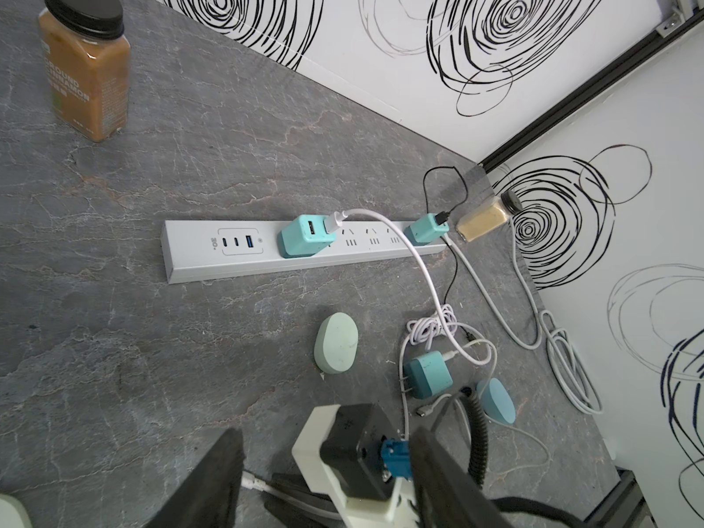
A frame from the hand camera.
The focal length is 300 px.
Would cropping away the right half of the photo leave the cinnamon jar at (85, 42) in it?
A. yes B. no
A.
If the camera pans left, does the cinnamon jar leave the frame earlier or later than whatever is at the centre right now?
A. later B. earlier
A.
